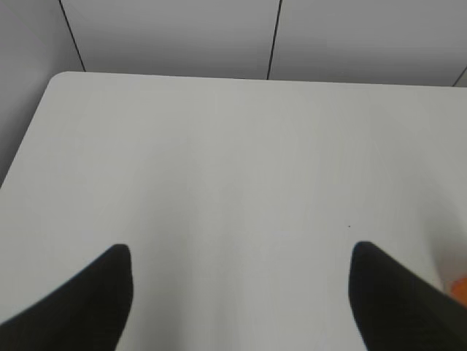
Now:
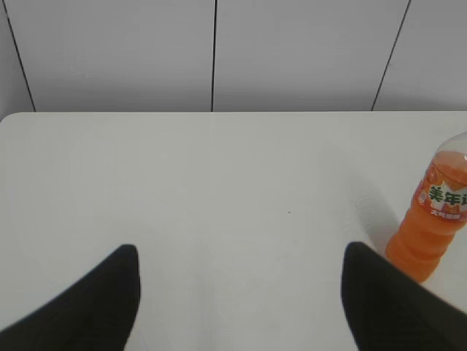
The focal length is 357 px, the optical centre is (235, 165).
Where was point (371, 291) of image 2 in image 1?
on the gripper
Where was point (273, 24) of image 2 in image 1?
out of view
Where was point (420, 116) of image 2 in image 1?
out of view
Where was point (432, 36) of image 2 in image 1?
out of view
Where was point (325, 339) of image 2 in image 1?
out of view
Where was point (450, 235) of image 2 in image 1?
out of view
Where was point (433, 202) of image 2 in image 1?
out of view
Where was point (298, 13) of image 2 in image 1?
out of view
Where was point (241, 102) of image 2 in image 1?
[305, 64]
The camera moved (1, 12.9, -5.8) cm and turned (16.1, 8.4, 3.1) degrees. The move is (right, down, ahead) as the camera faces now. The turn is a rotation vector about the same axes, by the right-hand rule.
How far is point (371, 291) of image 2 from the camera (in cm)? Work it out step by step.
Same point in image 1: it moves with the camera, so can't triangulate
Depth ≈ 9.4 cm
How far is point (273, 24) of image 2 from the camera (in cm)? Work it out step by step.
Same point in image 1: out of view, so can't triangulate
Depth ≈ 63.3 cm
